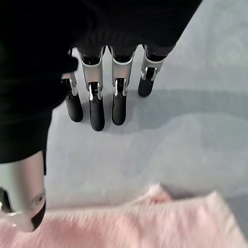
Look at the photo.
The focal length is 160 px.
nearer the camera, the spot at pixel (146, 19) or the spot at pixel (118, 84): The spot at pixel (146, 19).
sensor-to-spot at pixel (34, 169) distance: 6.3 cm.
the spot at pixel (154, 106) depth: 19.9 cm.
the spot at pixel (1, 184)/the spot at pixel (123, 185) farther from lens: The spot at pixel (123, 185).
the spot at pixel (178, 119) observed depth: 20.4 cm.
